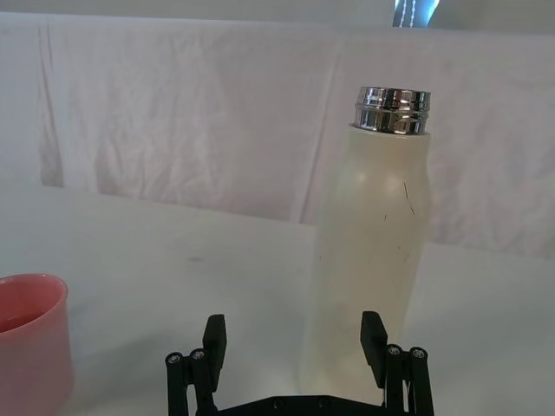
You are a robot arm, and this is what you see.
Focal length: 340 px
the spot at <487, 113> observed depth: 51.3 centimeters.
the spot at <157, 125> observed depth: 63.5 centimeters.
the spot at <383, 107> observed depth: 17.4 centimeters.
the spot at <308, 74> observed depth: 54.4 centimeters.
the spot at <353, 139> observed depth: 18.1 centimeters.
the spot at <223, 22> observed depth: 55.8 centimeters.
